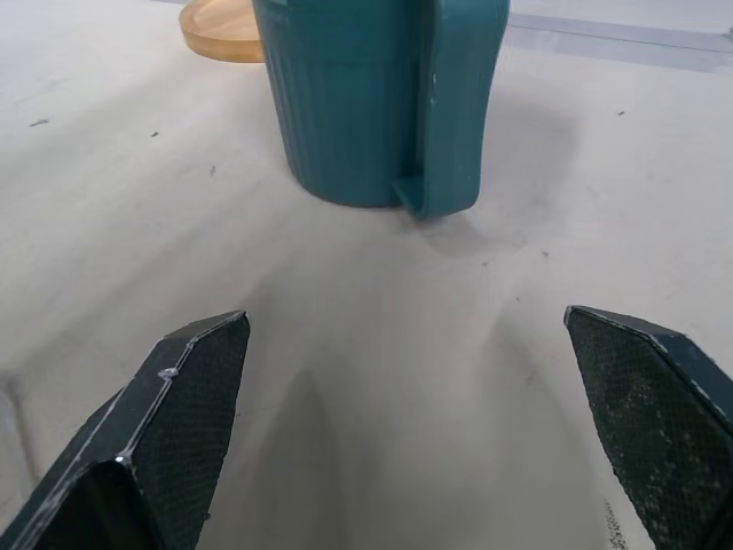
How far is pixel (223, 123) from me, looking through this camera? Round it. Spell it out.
twenty-one centimetres
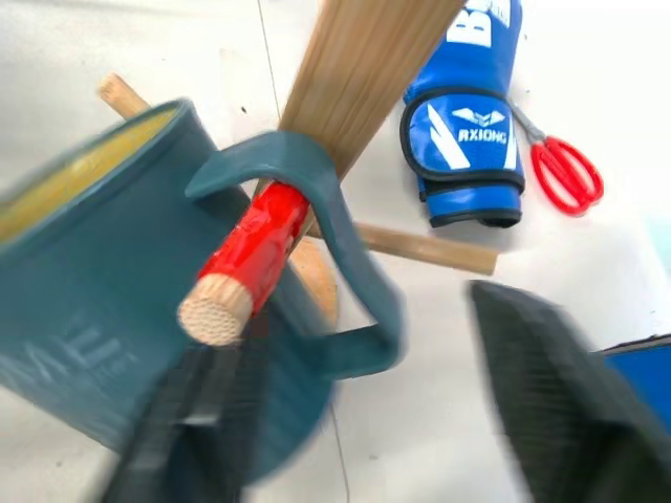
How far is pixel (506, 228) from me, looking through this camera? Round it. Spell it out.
thirty-four centimetres
